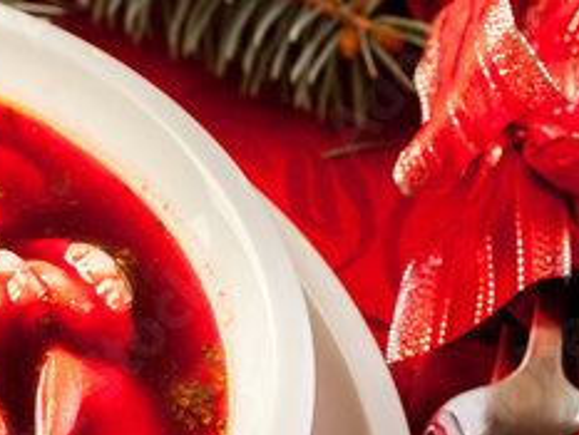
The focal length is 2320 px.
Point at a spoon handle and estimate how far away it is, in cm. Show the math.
Position in the image: (547, 329)
Opposite edges: (545, 371), (550, 279)
Apparent span = √((550 − 545)² + (371 − 279)²) = 92 px
Physical span ≈ 1.8 cm
Distance from the camera = focal length × physical span ÷ apparent span = 2320 × 1.8 ÷ 92 = 45.4 cm
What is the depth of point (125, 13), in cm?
52.4
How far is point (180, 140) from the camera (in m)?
0.441
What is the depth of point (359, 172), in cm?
50.3
